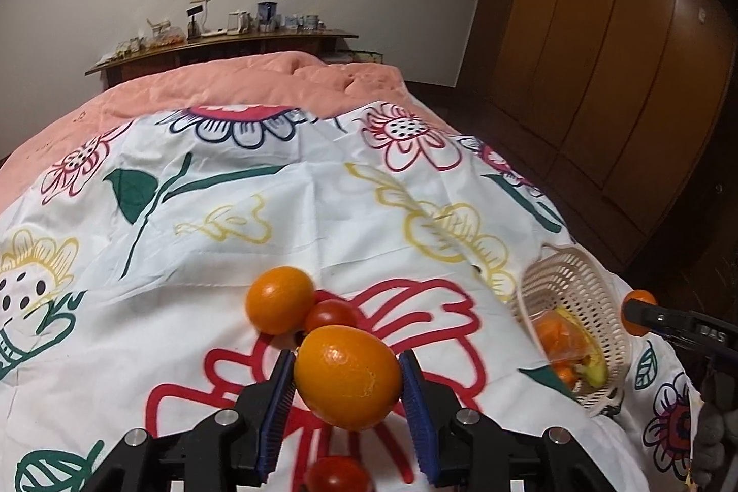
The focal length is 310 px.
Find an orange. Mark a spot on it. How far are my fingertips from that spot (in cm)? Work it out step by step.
Where the fingertips would meet: pixel (344, 362), depth ≈ 13.1 cm
Orange: pixel (346, 372), depth ≈ 10.1 cm
Ahead = object depth − fingertip depth = 10.1 − 13.1 = -3.0 cm
Right of the fingertips ≈ 0.1 cm
Down from the fingertips ≈ -0.4 cm
Straight-line distance = √(ahead² + right² + down²) = √((-3.0)² + 0.1² + (-0.4)²) = 3.0 cm
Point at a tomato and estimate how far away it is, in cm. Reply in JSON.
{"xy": [338, 482], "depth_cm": 11.3}
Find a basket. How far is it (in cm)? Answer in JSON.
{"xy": [566, 278], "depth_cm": 31.4}
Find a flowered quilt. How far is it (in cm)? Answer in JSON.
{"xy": [98, 303], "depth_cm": 15.6}
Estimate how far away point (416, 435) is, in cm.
8.0
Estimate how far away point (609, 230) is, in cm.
127.0
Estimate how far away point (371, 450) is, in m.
0.140
